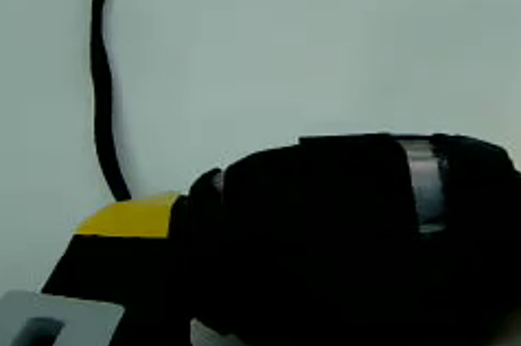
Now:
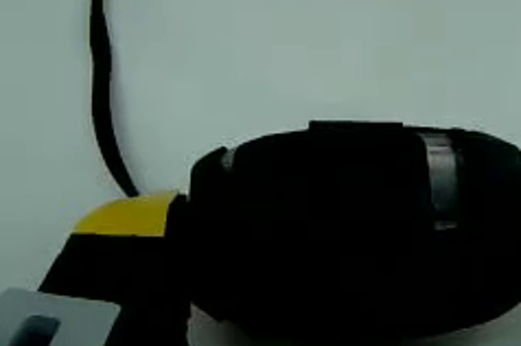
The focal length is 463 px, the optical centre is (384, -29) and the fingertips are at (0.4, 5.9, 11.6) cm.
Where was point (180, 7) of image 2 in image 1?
[181, 32]
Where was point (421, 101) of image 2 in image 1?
[416, 114]
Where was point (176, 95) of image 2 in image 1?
[178, 118]
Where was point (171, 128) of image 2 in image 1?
[175, 151]
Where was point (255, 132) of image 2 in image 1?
[247, 151]
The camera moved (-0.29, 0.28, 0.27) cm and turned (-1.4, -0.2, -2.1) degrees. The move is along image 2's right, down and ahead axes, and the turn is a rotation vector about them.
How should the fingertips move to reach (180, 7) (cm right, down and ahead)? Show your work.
Same point in image 1: (181, 32)
Lens distortion: too large to triangulate
Estimated depth: about 18.6 cm
Right of the camera: about -8.8 cm
Down from the camera: about 1.6 cm
Offset = (right, down, depth) - fingertips = (-8.8, 1.6, 18.6) - (0.4, 5.9, 11.6) = (-9.2, -4.3, 7.0) cm
Between the fingers? no
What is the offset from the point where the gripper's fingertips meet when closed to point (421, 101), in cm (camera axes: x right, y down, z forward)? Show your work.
Same point in image 1: (416, 114)
Lens distortion: small
Without the rotation = (416, 114) rotated by (1.4, 0.2, 2.1) degrees = (412, 103)
Disparity in x = 412 - 421 = -9 px, too small to triangulate
Estimated depth: about 18.0 cm
Right of the camera: about 1.5 cm
Down from the camera: about 5.2 cm
Offset = (right, down, depth) - fingertips = (1.5, 5.2, 18.0) - (0.4, 5.9, 11.6) = (1.1, -0.7, 6.4) cm
Between the fingers? no
